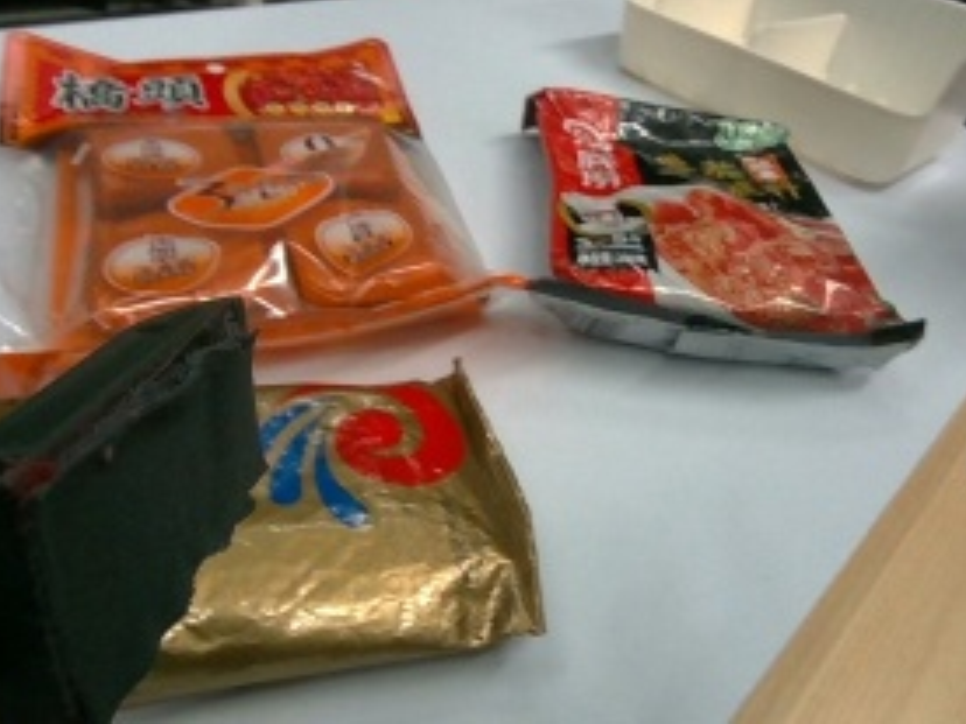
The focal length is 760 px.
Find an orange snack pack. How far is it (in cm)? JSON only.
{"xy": [250, 187], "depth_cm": 29.3}
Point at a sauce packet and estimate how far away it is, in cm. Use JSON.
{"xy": [708, 267], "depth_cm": 27.8}
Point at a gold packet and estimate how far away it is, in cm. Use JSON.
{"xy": [372, 571], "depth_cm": 17.4}
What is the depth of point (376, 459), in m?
0.197
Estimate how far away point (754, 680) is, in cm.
19.2
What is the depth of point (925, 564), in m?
0.242
